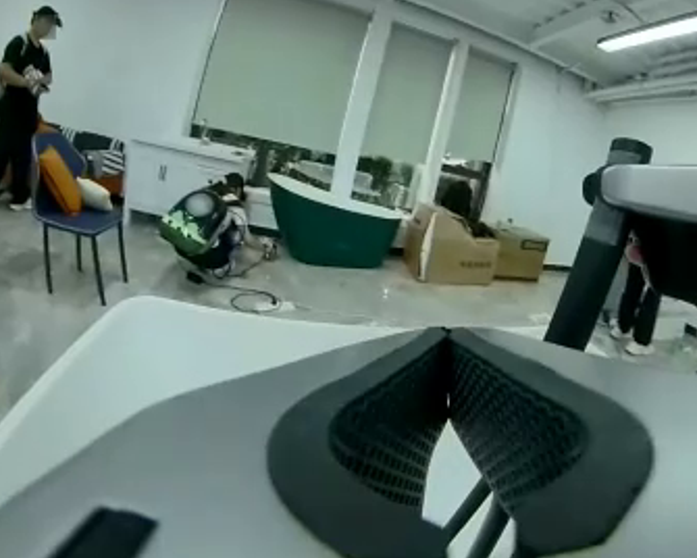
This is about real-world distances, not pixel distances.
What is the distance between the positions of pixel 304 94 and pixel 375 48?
0.88 m

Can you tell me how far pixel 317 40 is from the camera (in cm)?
265.0

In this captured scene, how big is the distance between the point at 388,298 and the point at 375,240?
569 millimetres

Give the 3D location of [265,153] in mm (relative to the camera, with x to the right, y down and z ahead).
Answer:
(-906, -1238, 3139)

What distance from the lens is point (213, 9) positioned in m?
2.40

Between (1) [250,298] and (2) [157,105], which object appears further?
(2) [157,105]

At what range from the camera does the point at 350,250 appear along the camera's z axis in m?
2.78

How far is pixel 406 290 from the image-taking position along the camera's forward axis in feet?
8.74

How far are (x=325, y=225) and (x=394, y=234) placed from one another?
62.7cm

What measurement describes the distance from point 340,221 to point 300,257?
18.68 inches

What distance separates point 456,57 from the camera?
2685 millimetres

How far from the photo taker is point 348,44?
2679 millimetres

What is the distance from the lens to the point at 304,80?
9.259 ft

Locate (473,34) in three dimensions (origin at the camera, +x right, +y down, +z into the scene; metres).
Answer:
(1.260, -2.647, 2.536)

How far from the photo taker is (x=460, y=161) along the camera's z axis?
327.0 cm

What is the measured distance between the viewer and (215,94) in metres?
2.83

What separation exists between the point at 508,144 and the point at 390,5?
2111 mm

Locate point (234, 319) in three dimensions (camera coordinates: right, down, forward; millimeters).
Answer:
(-304, 114, 891)

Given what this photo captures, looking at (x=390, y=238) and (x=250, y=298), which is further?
(x=390, y=238)

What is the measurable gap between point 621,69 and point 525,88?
1353mm
